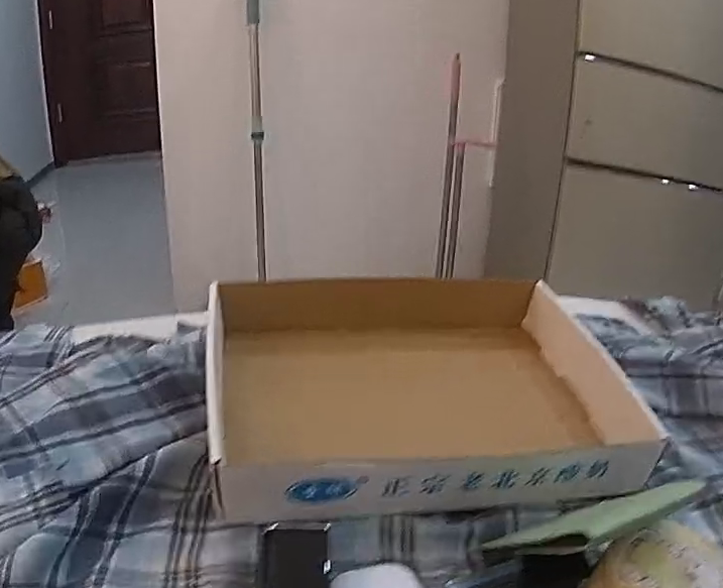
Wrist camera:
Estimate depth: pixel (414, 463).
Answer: about 27.1 cm
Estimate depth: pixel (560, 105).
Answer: about 134.7 cm
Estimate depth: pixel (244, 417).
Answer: about 34.9 cm
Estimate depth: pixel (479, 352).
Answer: about 43.4 cm
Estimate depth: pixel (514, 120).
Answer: about 162.5 cm
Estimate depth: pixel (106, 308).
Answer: about 207.5 cm
